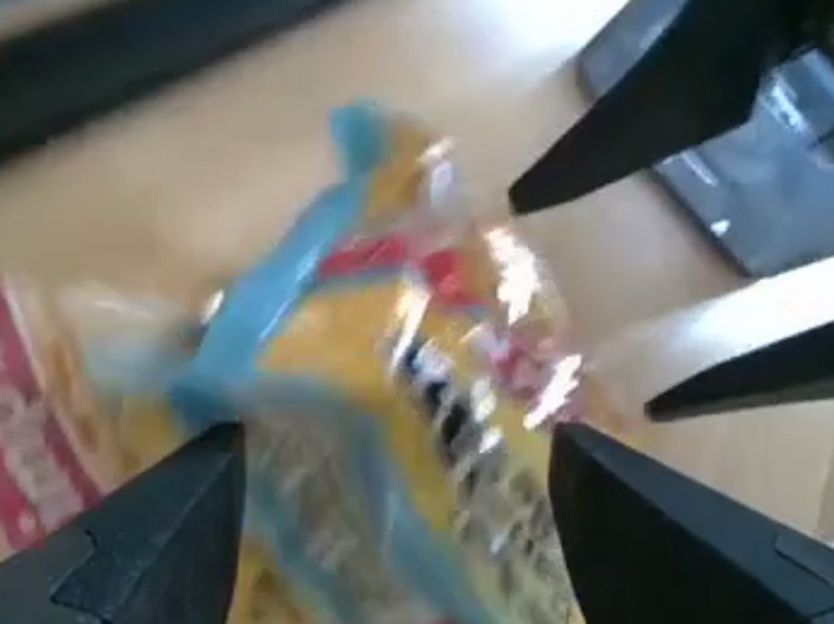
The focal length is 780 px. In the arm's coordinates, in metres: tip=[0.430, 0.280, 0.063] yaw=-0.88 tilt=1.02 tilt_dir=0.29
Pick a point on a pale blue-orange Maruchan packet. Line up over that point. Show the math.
Pale blue-orange Maruchan packet: pixel (389, 365)
Where the gripper would land: (391, 454)
Error right in the image ~ -0.002 m
Error up in the image ~ 0.012 m
Image right, in the arm's axes = (cos(yaw), sin(yaw)) = (cos(-0.88), sin(-0.88)) = (0.637, -0.771)
Image up, in the arm's axes = (-sin(yaw), cos(yaw)) = (0.771, 0.637)
Move = error right * image right + error up * image up = -0.002 * (0.637, -0.771) + 0.012 * (0.771, 0.637) = (0.008, 0.009) m
Target = tip + move = (0.430, 0.280) + (0.008, 0.009) = (0.438, 0.289) m
Length of the move = sqrt(0.008**2 + 0.009**2) = 0.012 m
Already lined up (within 0.02 m)? 0.012 < 0.02, so yes
